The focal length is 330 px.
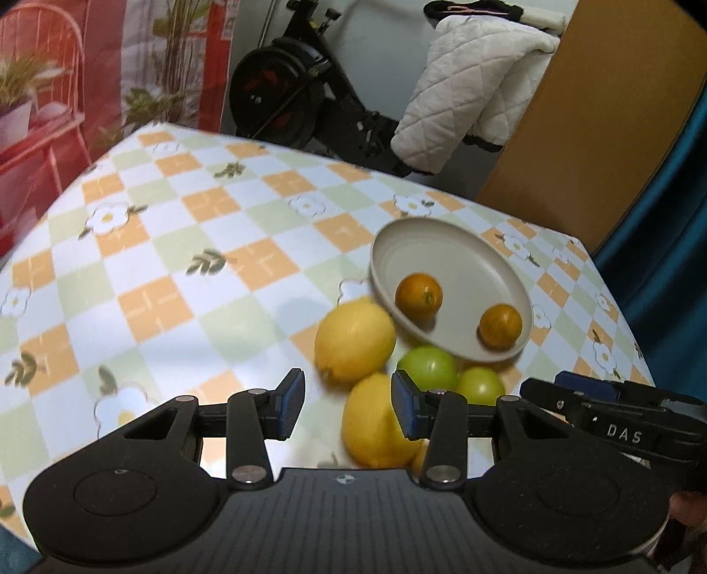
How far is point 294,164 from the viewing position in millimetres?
444

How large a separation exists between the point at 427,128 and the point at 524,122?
0.266 m

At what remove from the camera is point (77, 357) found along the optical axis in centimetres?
19.5

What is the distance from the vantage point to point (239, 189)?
0.374 m

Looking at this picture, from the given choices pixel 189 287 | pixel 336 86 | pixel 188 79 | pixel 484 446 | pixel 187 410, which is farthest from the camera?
pixel 336 86

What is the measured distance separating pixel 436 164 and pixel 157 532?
3.029 ft

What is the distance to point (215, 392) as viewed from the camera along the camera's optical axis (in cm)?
22.0

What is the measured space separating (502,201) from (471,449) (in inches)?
23.99

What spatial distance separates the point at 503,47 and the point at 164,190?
0.781 metres

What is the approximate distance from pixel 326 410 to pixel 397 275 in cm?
16.2

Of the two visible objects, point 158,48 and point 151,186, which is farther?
point 158,48

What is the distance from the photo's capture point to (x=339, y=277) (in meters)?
0.325

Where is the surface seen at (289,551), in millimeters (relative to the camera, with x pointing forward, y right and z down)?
(40, -9, 40)

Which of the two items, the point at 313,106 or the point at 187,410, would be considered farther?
the point at 313,106

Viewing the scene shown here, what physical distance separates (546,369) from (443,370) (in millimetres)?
176

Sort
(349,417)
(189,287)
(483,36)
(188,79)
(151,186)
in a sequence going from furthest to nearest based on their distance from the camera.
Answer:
1. (188,79)
2. (483,36)
3. (151,186)
4. (189,287)
5. (349,417)

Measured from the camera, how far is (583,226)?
59.4 cm

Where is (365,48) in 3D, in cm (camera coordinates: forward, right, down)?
(106.9, 7.7, -103.4)

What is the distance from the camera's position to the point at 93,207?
0.293 m

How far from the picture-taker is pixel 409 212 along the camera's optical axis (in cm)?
43.8

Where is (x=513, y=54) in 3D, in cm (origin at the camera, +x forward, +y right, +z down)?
(54.2, 39.4, -58.0)

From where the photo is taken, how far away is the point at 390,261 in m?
0.346

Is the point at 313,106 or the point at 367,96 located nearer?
the point at 313,106
